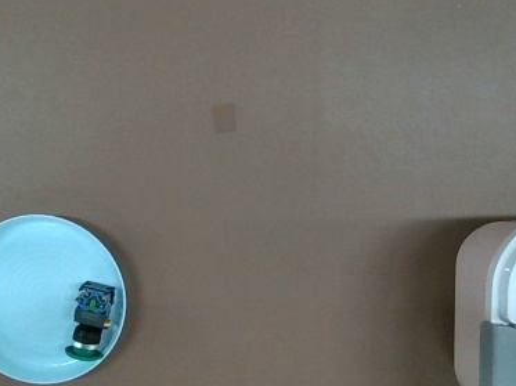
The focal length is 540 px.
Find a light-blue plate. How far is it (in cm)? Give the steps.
Pixel: (24, 270)
Edges: (40, 216), (40, 382)
Size in the image = 382 − 216 = 166 px
Real size ≈ 18.1 cm
Distance from the camera = focal length × real size ÷ size in the image = 540 × 18.1 ÷ 166 = 58.9 cm
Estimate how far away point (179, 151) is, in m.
0.568
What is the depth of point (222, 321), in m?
0.584
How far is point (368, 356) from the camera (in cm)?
58.1
